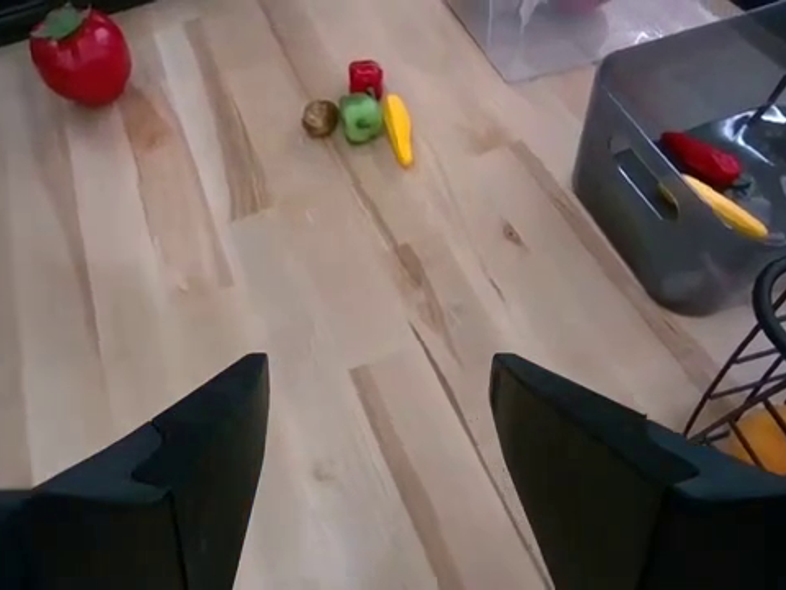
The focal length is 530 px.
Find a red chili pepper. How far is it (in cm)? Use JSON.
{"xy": [714, 166], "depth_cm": 32.8}
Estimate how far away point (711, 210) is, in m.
0.239
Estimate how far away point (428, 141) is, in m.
0.379
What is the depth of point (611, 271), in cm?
31.6
